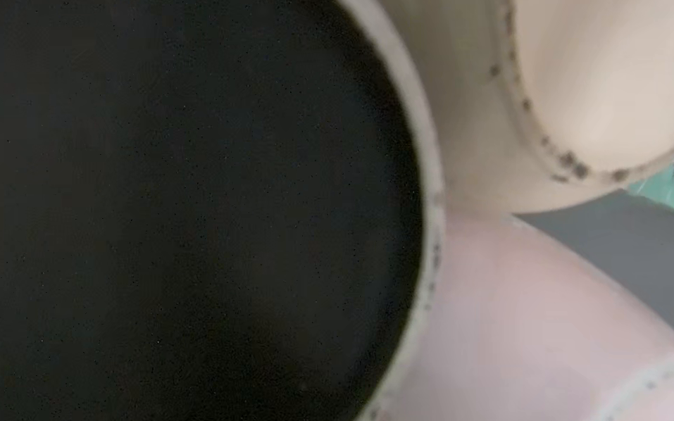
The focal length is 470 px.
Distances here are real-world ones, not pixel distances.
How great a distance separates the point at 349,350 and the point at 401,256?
14 mm

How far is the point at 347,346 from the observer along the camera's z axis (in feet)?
0.222

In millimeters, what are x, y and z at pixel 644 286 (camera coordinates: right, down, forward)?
(87, 21, 164)

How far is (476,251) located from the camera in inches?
4.69

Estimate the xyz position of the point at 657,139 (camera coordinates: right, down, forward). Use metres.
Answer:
(0.051, -0.011, 0.093)

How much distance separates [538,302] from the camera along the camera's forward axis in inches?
4.32

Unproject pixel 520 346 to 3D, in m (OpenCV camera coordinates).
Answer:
(0.035, 0.025, 0.105)

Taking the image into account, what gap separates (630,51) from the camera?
0.082 metres

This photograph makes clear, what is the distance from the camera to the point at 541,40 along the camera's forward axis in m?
0.072

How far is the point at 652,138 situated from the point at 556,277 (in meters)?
0.034

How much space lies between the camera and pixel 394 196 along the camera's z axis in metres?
0.065

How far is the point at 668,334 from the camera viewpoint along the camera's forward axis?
11.1 centimetres

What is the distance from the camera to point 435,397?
0.354ft

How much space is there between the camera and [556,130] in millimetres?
79

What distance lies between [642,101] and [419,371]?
62 mm
